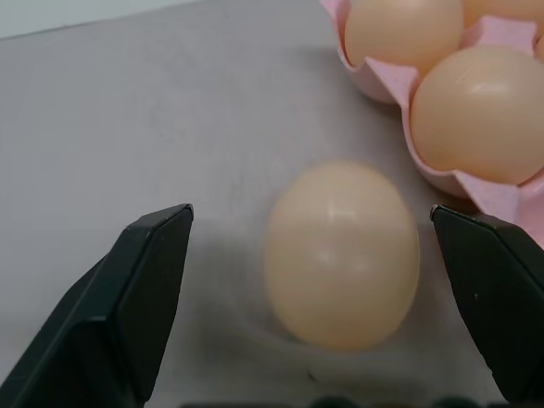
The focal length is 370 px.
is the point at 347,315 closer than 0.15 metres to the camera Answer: yep
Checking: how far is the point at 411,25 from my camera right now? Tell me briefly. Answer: Looking through the camera, the point at 411,25 is about 0.100 metres away.
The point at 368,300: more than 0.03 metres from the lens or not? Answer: yep
